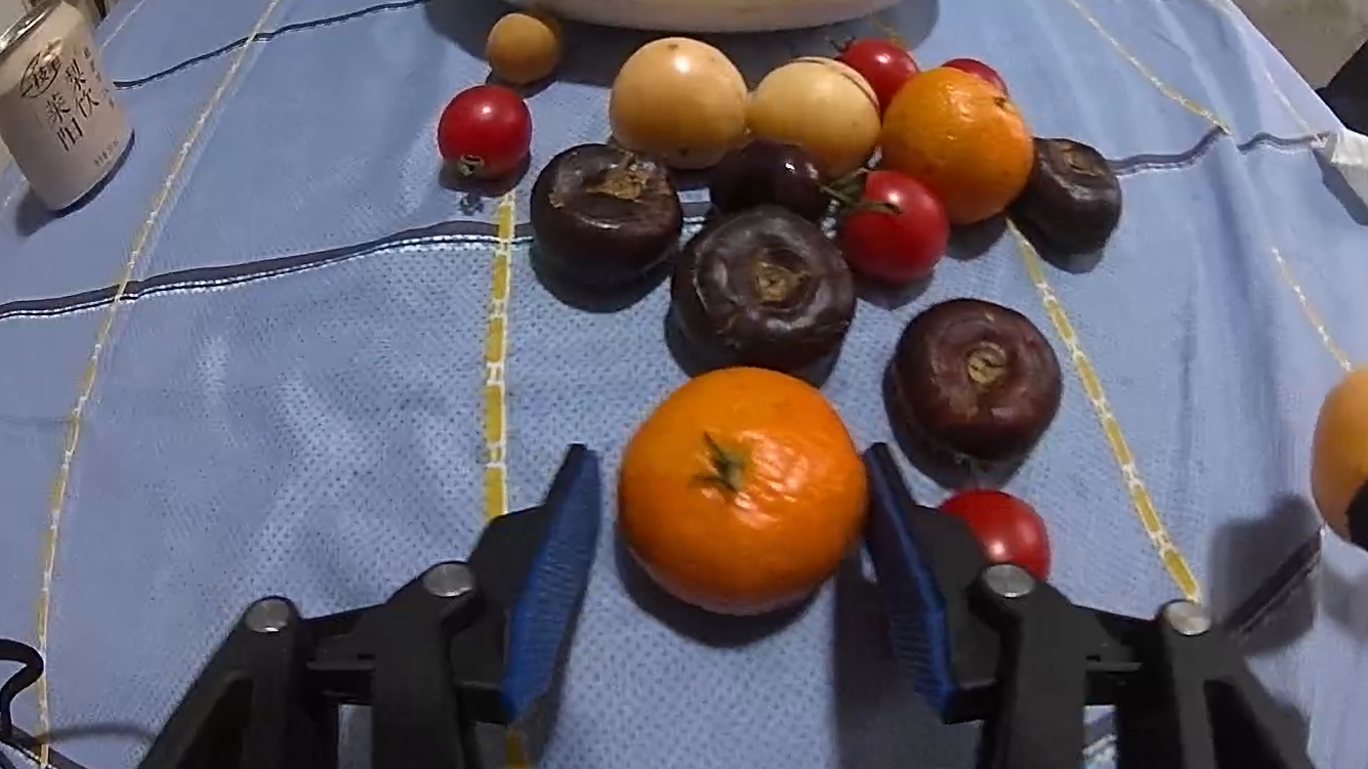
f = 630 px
**If an ultrasonic sensor beside the lens pinged both, which echo would return first: the tomato at (x=890, y=238) or the round orange fruit at (x=743, y=478)? Answer in JSON.**
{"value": "the round orange fruit"}

**Cutting away the image from the top down, is the tomato at (x=890, y=238) gone before the round orange fruit at (x=743, y=478)? Answer in JSON.**
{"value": "yes"}

